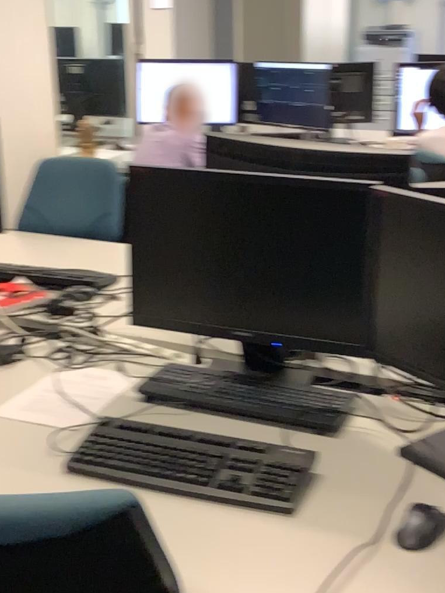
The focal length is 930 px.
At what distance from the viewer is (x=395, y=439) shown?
73.9 inches

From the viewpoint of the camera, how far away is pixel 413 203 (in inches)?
70.5

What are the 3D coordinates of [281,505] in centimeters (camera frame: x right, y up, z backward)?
(10, -36, -163)

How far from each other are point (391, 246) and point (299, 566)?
2.23ft

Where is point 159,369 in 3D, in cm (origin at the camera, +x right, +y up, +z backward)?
(-15, -17, -220)

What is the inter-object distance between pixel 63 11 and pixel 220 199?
10.6 ft

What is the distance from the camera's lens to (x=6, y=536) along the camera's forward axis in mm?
1173

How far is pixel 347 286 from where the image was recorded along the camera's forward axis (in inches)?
76.8

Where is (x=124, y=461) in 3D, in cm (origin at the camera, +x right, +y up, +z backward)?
(-18, -31, -176)

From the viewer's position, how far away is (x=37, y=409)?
6.65 ft

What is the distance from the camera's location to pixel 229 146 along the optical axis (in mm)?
2338

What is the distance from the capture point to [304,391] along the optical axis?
208 centimetres

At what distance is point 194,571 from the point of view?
57.4 inches

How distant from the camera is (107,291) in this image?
9.18ft
